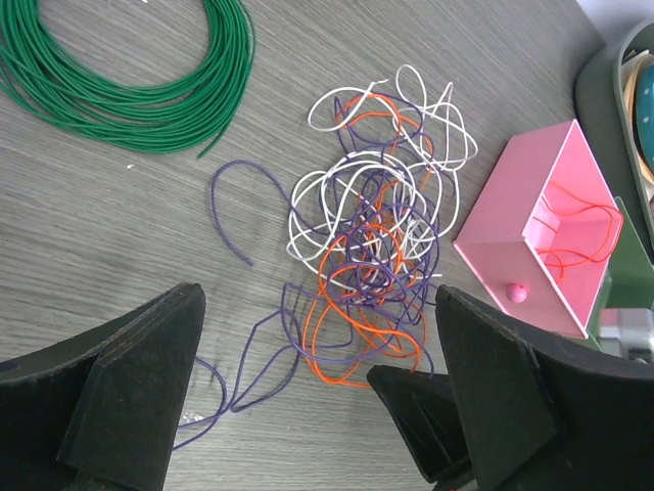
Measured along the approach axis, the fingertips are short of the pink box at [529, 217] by 6.2 inches.
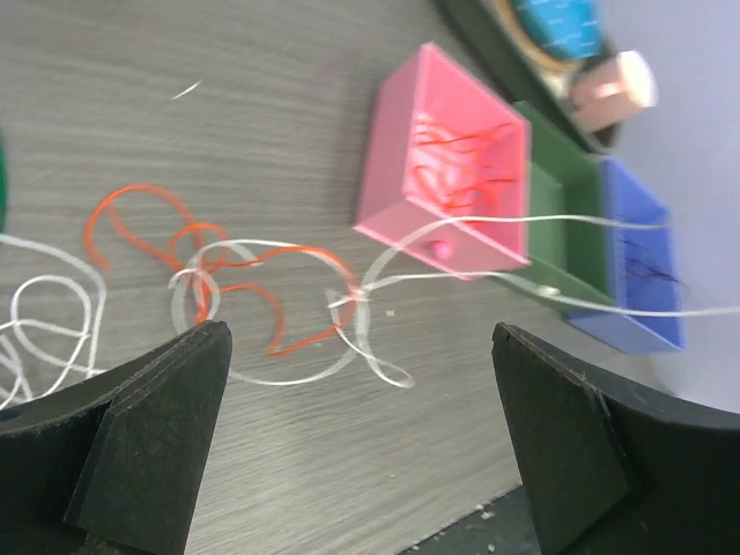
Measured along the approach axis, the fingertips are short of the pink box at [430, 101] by 14.0 inches.
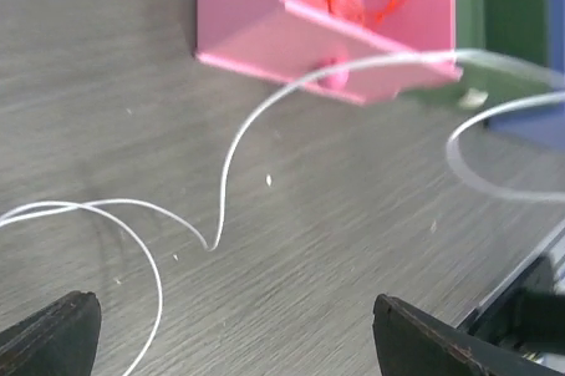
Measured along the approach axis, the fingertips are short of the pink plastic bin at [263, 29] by 5.8 inches.
